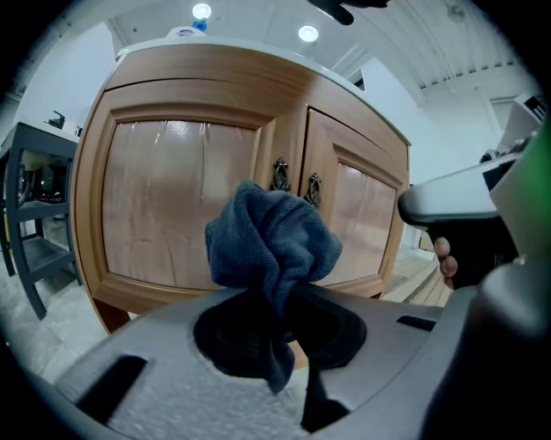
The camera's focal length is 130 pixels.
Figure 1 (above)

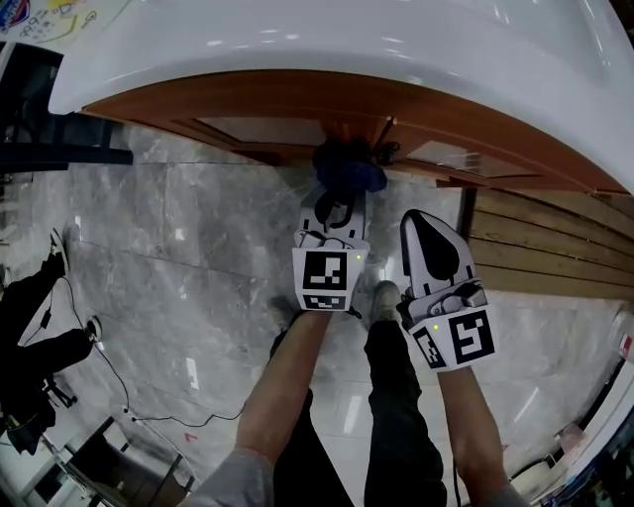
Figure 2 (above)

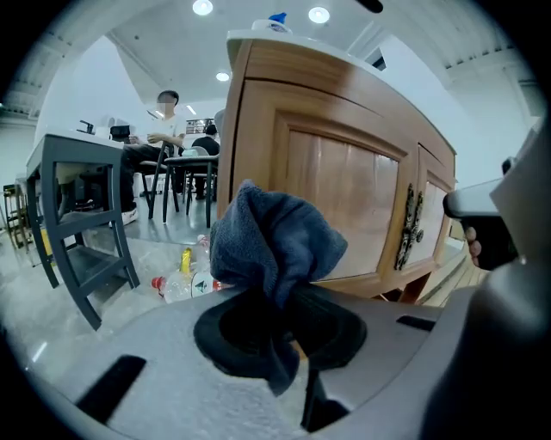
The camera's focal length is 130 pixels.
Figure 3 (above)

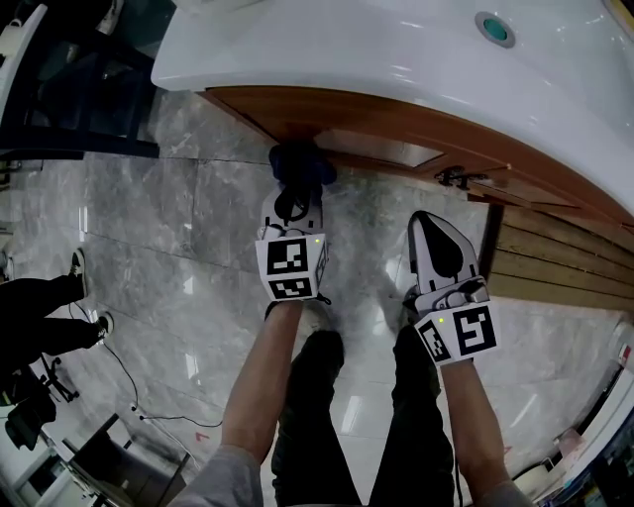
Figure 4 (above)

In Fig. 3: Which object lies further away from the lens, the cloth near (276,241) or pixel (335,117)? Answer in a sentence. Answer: I'd go with pixel (335,117).
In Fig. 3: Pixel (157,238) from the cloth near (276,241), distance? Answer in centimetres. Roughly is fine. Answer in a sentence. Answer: They're about 81 cm apart.
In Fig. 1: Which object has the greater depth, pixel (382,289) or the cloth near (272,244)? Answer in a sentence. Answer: I think pixel (382,289).
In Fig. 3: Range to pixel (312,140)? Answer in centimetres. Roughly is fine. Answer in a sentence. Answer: I'd estimate 12 cm.
